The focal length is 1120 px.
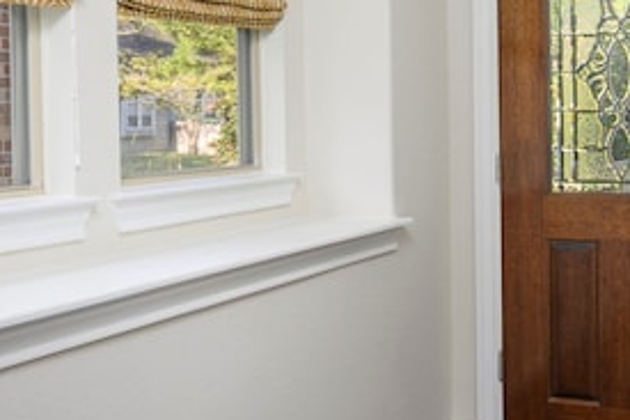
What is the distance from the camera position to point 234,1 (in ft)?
10.4

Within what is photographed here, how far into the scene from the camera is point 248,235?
3127 mm

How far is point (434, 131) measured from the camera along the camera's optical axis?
12.5 feet

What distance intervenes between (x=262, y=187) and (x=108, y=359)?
1095 mm

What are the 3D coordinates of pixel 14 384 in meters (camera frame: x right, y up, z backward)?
(-0.54, -0.31, -2.10)

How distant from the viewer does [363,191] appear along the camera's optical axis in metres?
3.57

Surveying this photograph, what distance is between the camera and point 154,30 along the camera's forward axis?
296 centimetres

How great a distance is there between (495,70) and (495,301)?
808mm

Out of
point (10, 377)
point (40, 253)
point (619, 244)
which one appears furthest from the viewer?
point (619, 244)

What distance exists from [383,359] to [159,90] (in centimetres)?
112

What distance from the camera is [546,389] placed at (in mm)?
3858

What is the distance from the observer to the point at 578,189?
12.4 ft

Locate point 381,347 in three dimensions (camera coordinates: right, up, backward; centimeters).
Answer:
(21, -42, -348)

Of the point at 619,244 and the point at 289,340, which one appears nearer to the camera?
the point at 289,340

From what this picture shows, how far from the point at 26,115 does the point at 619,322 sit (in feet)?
6.93

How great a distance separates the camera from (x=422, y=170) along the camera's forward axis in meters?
3.74

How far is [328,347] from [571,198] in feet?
3.61

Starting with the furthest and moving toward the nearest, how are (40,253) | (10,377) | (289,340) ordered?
(289,340) → (40,253) → (10,377)

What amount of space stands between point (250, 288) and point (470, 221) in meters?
1.36

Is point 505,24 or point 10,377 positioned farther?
point 505,24

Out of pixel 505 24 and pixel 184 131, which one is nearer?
pixel 184 131

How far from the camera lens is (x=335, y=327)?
3213 millimetres

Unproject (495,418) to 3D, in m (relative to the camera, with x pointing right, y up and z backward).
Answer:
(0.63, -0.72, -3.94)
